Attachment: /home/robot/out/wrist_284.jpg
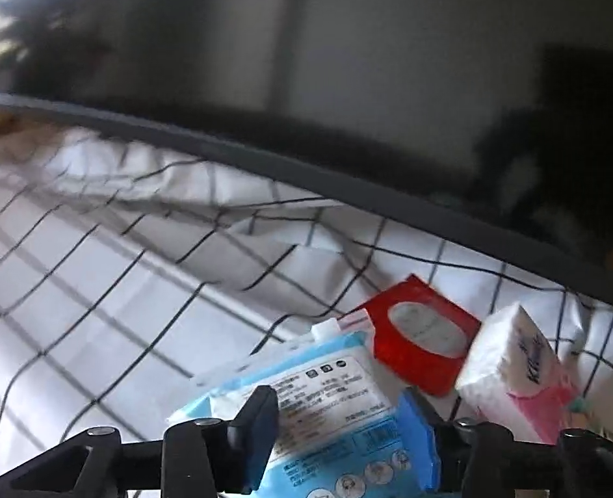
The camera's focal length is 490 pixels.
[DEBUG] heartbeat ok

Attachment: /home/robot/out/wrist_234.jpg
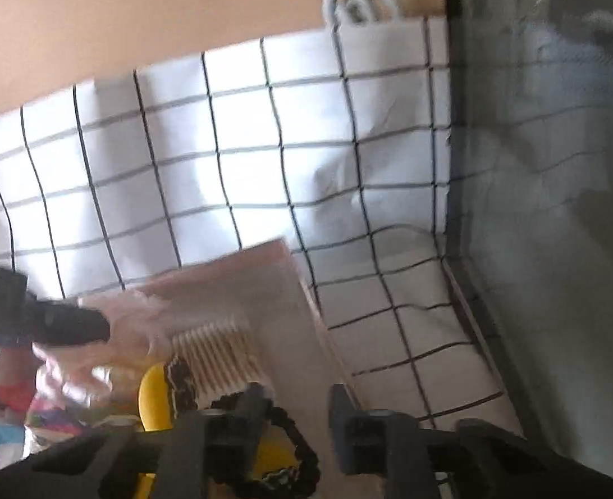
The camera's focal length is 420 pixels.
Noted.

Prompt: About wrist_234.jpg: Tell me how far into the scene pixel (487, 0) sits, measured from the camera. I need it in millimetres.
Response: 149

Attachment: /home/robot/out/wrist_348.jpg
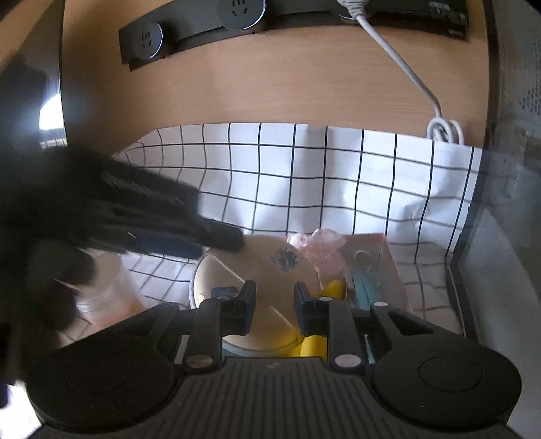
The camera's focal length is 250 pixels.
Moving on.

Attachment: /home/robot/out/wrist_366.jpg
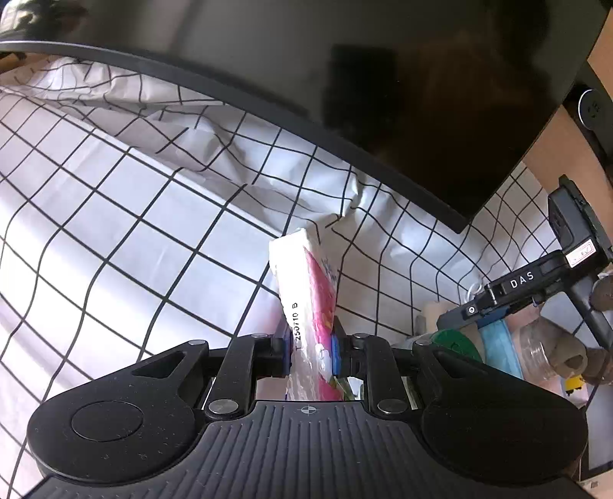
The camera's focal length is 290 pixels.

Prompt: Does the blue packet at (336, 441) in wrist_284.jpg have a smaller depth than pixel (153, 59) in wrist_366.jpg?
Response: yes

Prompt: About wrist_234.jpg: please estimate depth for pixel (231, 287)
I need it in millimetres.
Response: 255

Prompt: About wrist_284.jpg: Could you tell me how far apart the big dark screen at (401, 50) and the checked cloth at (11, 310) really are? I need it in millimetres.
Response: 265

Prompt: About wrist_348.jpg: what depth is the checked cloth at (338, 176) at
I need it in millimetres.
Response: 323

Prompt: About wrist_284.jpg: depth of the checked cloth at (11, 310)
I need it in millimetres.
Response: 253

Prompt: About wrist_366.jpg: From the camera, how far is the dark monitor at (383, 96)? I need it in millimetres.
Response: 205

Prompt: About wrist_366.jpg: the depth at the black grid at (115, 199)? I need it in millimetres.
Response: 170

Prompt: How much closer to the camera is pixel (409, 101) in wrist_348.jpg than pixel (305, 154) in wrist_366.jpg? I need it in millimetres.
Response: 75

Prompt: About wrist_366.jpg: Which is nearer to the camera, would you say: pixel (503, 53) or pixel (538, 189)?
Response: pixel (503, 53)

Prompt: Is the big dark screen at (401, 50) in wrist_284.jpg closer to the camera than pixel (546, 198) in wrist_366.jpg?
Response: yes

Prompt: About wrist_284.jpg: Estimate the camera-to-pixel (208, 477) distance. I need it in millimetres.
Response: 77

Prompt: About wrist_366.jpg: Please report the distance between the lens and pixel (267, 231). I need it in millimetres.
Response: 211

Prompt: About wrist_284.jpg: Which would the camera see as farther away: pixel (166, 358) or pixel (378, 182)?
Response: pixel (378, 182)

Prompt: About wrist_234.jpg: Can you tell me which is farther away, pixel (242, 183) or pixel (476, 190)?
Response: pixel (242, 183)

